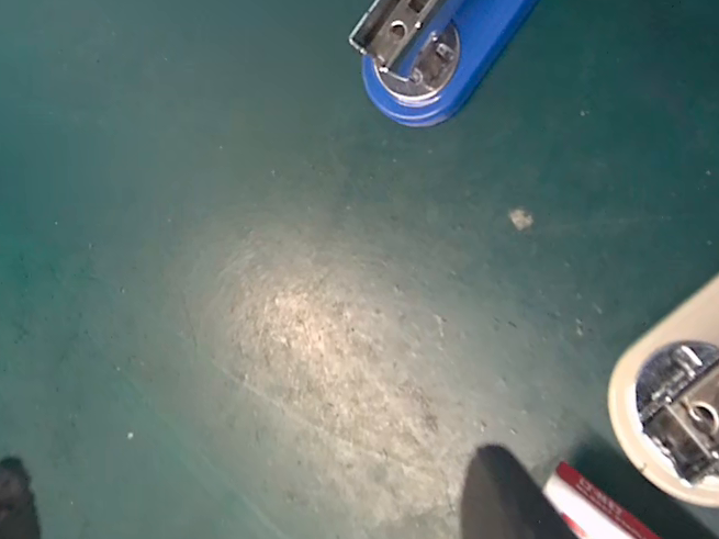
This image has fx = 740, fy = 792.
Query: closer one? point (137, 2) / point (542, 233)
Answer in JSON.
Result: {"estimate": "point (542, 233)"}
Query: Could you check which is nearer to the camera, point (513, 371) or point (155, 116)? Answer in JSON.
Result: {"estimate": "point (513, 371)"}
Query: Estimate the camera's range to point (649, 244). I need it in centimeters. Round it. Answer in JSON.
Result: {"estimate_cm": 21}
